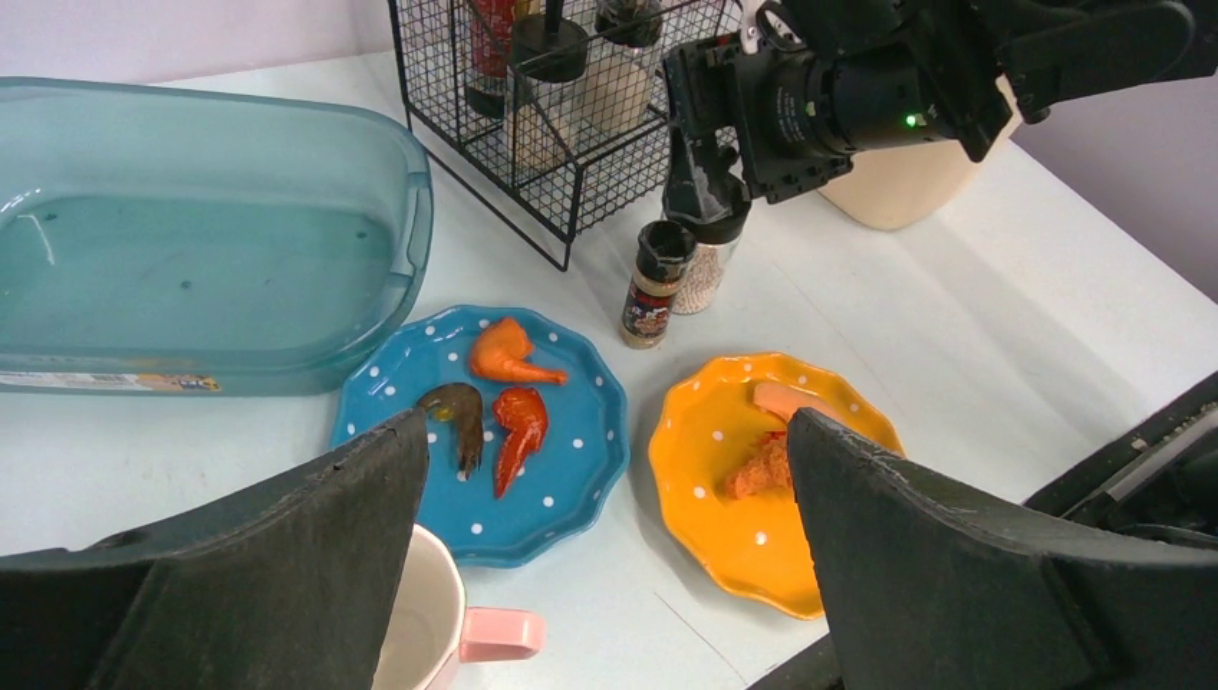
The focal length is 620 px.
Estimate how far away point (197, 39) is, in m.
0.590
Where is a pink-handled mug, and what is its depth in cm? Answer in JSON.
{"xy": [445, 633], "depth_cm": 26.6}
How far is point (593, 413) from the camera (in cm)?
44.9
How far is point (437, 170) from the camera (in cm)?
58.5
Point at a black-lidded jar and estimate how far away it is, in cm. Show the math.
Position in the image: (665, 240)
Endpoints: (632, 280), (677, 290)
Span in the image = √((677 − 632)² + (290 − 280)²) = 46 px
Actual span ≈ 3.3 cm
Distance = focal length × actual span / span in the image = 620 × 3.3 / 46 = 44.5 cm
